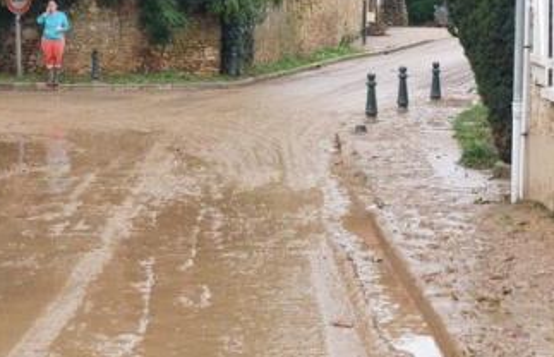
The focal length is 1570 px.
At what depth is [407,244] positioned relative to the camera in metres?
12.8

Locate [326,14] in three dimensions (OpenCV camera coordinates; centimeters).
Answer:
(163, -539, 5177)

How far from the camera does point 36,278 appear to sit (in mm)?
11468

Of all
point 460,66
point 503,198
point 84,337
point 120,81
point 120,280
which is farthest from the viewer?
point 460,66

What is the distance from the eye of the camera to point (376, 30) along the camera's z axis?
64582 millimetres

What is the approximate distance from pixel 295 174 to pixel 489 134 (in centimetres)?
370

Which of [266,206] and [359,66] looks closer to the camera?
[266,206]

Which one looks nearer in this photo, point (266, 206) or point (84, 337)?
point (84, 337)

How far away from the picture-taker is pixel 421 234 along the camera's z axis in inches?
527

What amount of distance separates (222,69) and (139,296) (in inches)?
1048

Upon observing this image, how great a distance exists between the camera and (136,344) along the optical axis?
923 centimetres

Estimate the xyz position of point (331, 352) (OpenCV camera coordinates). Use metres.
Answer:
(0.32, 1.01, 9.17)

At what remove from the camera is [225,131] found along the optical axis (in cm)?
2390

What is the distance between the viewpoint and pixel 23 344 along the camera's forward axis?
9.17 m

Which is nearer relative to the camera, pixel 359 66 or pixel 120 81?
pixel 120 81

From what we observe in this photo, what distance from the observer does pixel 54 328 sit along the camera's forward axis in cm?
963

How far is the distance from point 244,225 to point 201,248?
55.4 inches

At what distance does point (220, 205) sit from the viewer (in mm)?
15888

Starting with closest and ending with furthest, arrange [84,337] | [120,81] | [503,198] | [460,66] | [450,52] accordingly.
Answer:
[84,337], [503,198], [120,81], [460,66], [450,52]

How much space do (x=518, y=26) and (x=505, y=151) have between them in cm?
258

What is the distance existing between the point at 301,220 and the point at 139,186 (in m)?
2.86

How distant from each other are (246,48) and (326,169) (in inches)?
746

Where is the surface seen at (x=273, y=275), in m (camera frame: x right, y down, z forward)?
(-0.03, 0.73, 11.84)
